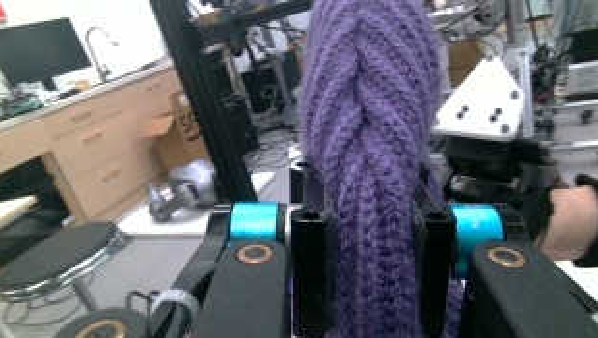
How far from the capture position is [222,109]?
1454mm

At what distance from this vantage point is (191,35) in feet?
4.310

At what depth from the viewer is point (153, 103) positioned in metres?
3.264

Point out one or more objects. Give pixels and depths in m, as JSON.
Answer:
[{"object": "ribbed knit", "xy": [373, 132], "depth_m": 0.087}]

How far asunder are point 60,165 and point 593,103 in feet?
10.229

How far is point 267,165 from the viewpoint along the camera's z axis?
300.6 cm

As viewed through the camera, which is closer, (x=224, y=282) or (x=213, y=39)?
(x=224, y=282)

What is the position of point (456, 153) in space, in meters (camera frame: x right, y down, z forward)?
(0.101, -0.010, 0.265)

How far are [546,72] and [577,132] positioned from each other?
0.549 m

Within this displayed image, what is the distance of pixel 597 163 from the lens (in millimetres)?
1835

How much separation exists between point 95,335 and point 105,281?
238.5cm

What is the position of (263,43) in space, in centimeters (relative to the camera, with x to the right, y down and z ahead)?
(-31.1, -110.6, 371.0)

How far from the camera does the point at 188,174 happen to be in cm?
250.2

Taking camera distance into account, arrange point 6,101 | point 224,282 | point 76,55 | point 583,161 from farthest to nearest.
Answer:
point 76,55 > point 6,101 > point 583,161 > point 224,282

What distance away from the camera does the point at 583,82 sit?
2.320m

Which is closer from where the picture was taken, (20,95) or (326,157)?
(326,157)

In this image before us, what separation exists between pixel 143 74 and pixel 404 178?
3.441m

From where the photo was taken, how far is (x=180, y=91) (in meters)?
3.024
